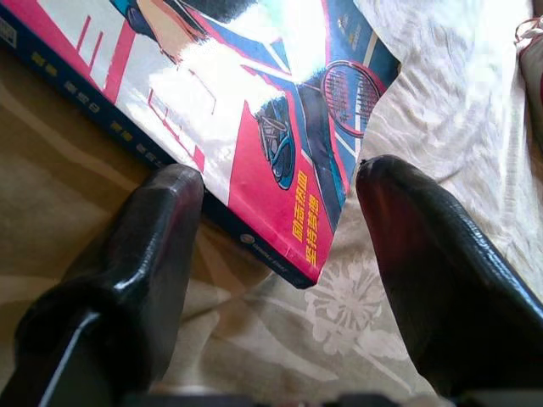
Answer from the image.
nearer the camera? the spot at pixel (450, 153) or the spot at pixel (331, 353)
Reply in plain English.
Answer:
Between the spot at pixel (450, 153) and the spot at pixel (331, 353), the one closer to the camera is the spot at pixel (331, 353).
What's the depth of the spot at pixel (38, 105) in this frame? [cm] Reply in plain English.
Answer:
From the lens, the spot at pixel (38, 105) is about 8.6 centimetres away.
quick q: the spot at pixel (518, 186) under 80 centimetres from the cam? Return a boolean.
Answer:
true
depth of the spot at pixel (362, 35) relative to the spot at pixel (425, 358), how much more
[cm] Reply in plain English.
Answer:
The range offset of the spot at pixel (362, 35) beyond the spot at pixel (425, 358) is 13.3 centimetres.
